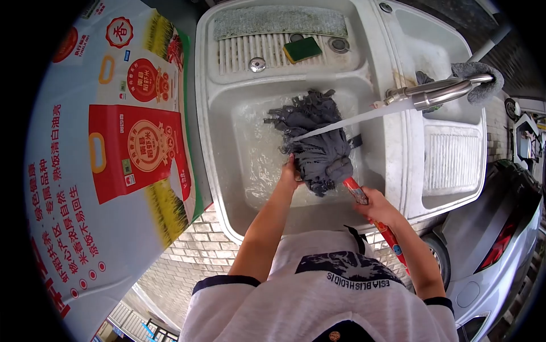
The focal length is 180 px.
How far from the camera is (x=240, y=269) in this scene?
10.44 inches

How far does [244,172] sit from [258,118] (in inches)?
7.65

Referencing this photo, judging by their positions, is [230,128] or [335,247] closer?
[335,247]

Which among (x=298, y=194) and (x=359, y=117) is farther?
(x=298, y=194)

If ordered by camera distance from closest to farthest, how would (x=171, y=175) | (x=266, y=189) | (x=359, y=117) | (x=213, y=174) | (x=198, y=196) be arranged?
(x=359, y=117) < (x=171, y=175) < (x=198, y=196) < (x=213, y=174) < (x=266, y=189)

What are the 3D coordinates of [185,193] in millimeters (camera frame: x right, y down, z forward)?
(-228, 27, 332)

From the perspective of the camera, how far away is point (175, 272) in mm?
1455

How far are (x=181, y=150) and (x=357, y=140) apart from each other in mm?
541

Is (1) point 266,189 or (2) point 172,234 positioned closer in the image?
(2) point 172,234

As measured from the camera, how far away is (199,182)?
1.303 feet

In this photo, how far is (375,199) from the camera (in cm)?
36.8

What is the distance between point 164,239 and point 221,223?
23.9 centimetres

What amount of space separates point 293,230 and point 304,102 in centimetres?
41.0

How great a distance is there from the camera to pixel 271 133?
1.936 feet

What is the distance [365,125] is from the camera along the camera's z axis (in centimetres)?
52.4

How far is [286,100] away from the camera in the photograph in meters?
0.560

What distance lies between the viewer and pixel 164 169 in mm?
266

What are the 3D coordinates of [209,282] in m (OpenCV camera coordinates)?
(-0.122, 0.153, 0.212)

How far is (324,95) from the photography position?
0.540 m

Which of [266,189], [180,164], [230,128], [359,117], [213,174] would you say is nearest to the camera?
[359,117]

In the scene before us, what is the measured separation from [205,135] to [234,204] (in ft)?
0.743

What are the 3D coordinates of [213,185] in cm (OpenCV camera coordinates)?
(-21.0, 1.3, 44.8)

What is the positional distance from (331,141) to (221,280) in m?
0.370
